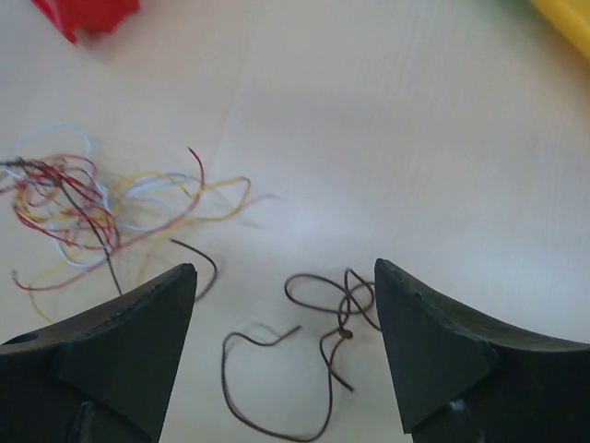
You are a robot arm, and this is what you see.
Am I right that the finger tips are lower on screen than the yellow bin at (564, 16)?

yes

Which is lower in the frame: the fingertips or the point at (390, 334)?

the point at (390, 334)

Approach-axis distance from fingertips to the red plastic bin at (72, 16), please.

218 mm

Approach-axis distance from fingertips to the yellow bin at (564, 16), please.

123 mm

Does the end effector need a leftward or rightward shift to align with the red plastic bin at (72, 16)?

left

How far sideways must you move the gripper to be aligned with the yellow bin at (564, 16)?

right: 146 mm

